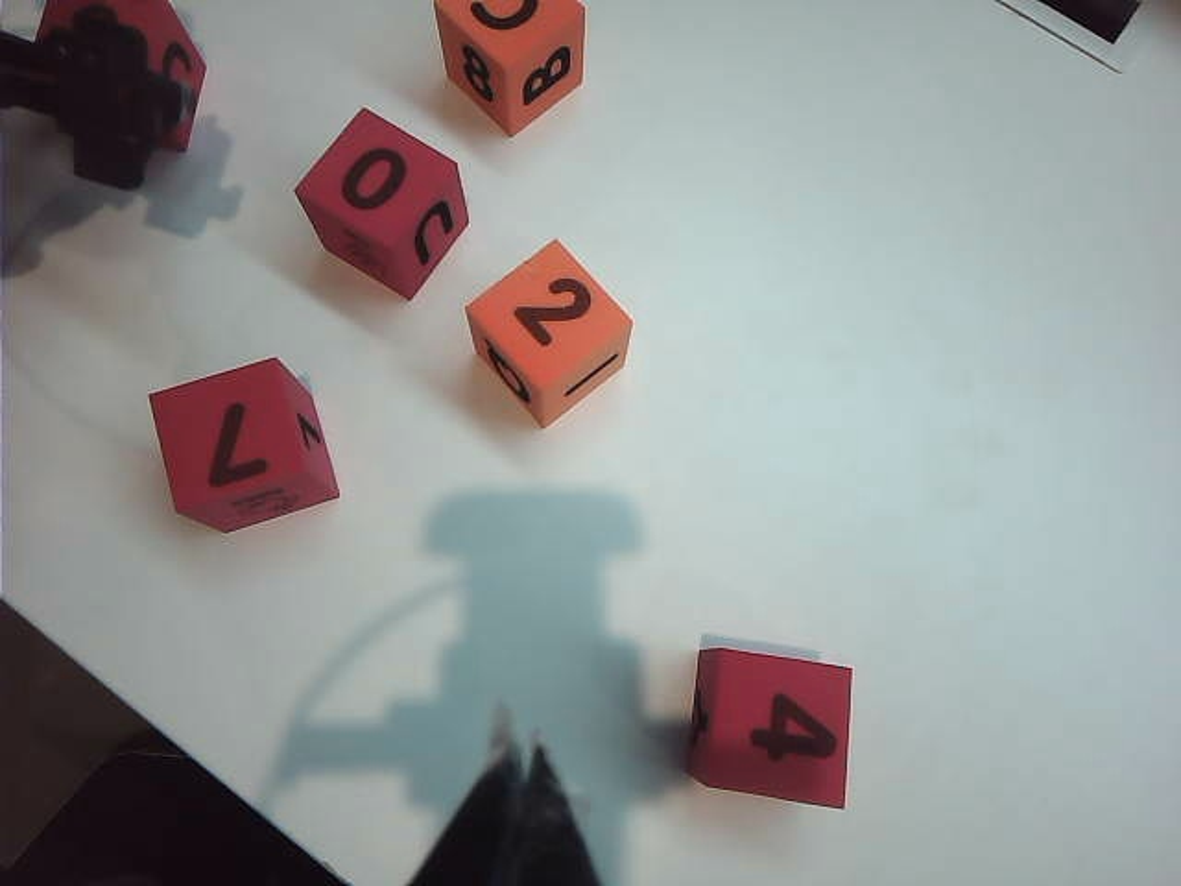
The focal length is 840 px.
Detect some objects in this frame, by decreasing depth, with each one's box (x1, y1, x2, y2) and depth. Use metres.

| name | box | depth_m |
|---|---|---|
| orange cube | [435, 0, 585, 135] | 0.385 |
| red cube | [295, 109, 469, 299] | 0.362 |
| orange cube | [467, 240, 633, 426] | 0.349 |
| red cube | [149, 358, 340, 532] | 0.328 |
| red cube | [688, 648, 853, 808] | 0.311 |

